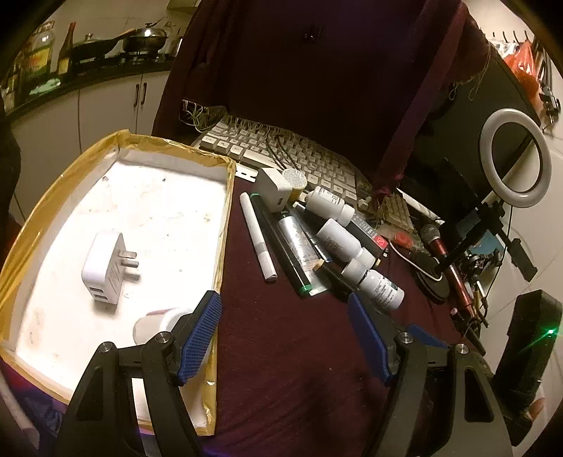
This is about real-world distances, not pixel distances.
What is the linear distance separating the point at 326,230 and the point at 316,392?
17.8 cm

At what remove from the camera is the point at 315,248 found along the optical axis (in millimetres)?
248

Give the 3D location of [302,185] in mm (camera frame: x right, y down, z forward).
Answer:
(28, -74, 298)

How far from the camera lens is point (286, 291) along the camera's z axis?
8.19 inches

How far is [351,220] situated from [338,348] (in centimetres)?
17.9

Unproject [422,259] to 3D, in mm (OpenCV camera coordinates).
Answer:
(248, 40, 325)

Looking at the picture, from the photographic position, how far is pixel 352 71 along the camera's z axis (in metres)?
0.26

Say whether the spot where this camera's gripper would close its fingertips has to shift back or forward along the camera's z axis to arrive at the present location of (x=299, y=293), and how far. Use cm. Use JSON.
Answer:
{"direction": "forward", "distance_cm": 7.6}

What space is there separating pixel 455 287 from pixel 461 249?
94mm

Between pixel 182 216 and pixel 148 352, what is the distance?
179 mm

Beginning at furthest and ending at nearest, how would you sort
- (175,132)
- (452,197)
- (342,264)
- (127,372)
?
(452,197)
(175,132)
(342,264)
(127,372)

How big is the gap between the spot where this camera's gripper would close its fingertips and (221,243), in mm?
69

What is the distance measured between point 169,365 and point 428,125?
57.4cm

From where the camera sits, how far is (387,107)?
286mm

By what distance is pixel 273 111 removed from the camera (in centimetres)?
34.3

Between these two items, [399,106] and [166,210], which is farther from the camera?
[399,106]

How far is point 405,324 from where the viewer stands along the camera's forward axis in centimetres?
23.2

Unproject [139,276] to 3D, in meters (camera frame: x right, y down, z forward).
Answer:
(-0.123, 0.034, 0.153)

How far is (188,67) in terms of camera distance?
9.37 inches

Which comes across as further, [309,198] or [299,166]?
[299,166]

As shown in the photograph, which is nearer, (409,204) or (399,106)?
(399,106)

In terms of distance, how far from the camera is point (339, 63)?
0.26 m

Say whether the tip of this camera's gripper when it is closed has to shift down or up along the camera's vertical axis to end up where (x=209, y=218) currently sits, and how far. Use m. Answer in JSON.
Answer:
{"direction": "up", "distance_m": 0.056}

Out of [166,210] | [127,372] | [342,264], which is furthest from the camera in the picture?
[342,264]

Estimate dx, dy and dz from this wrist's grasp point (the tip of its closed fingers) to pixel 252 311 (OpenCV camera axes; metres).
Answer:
(-0.026, 0.030, 0.049)

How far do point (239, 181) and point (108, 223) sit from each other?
19.0 centimetres

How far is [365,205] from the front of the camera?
353 millimetres
